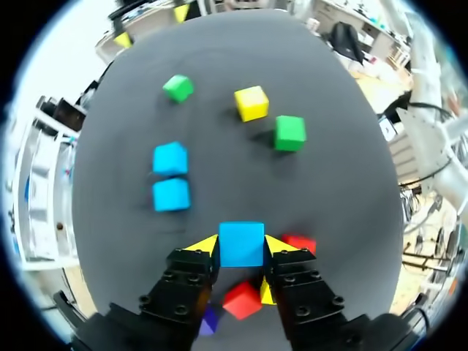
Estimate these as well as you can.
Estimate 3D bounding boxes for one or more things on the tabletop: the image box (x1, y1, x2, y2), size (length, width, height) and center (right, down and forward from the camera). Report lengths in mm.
- green cube: [275, 116, 306, 151], [34, 33, 30], [63, -47, 167] mm
- yellow cube: [234, 86, 269, 122], [36, 33, 31], [21, -90, 181] mm

